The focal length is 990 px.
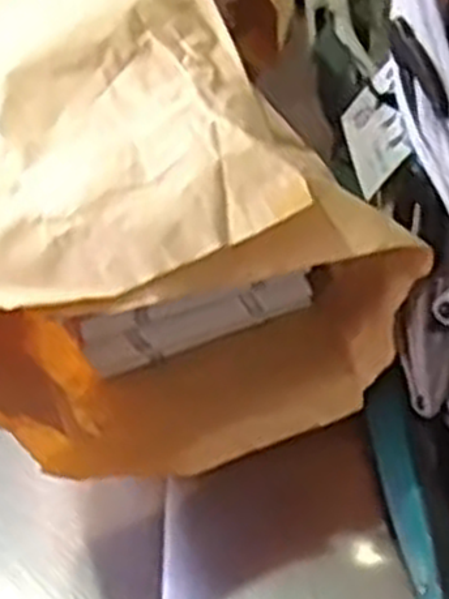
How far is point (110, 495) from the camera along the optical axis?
81.4 centimetres

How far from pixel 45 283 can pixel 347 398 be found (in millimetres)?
273

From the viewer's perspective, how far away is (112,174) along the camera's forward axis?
0.742 metres

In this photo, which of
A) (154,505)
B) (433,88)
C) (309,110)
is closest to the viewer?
(433,88)

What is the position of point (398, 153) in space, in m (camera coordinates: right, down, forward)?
(0.144, -0.120, 0.827)

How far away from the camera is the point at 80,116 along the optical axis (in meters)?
0.803

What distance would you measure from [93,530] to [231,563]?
11.6 centimetres

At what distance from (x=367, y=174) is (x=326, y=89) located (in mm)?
411

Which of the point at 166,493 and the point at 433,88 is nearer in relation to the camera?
the point at 433,88

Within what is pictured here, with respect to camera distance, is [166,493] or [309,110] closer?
[166,493]

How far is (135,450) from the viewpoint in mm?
841

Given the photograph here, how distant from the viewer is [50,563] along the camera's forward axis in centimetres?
77.9

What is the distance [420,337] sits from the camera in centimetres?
77.6

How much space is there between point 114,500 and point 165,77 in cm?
34.4

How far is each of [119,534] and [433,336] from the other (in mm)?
298

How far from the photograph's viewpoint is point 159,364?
92.3 cm

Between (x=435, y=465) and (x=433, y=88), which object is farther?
(x=435, y=465)

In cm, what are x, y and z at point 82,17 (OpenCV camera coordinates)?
(-11.7, -23.2, 85.7)

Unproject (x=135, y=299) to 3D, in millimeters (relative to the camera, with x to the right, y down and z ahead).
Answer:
(-62, 1, 696)

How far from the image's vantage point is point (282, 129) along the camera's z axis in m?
0.784

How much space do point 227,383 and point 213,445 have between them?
0.247 feet

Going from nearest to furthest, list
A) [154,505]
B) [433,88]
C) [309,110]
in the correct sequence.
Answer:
[433,88] < [154,505] < [309,110]

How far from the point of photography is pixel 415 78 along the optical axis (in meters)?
0.708
